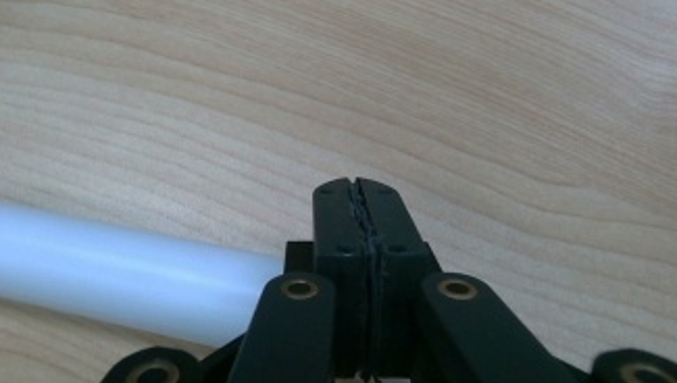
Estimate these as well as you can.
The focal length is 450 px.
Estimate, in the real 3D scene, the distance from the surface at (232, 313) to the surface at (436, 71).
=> Measured in 3D, the distance from the surface at (232, 313) to the surface at (436, 71) is 112 mm.
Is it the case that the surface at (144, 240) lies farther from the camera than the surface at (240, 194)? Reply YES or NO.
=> NO.
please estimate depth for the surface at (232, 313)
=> The surface at (232, 313) sits 92 mm from the camera.
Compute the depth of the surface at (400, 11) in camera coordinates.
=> In this image, the depth of the surface at (400, 11) is roughly 173 mm.
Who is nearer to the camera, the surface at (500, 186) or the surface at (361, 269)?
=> Of the two, the surface at (500, 186) and the surface at (361, 269), the one nearest the camera is the surface at (361, 269).
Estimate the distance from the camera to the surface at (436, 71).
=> Seen from the camera, the surface at (436, 71) lies at a depth of 162 mm.
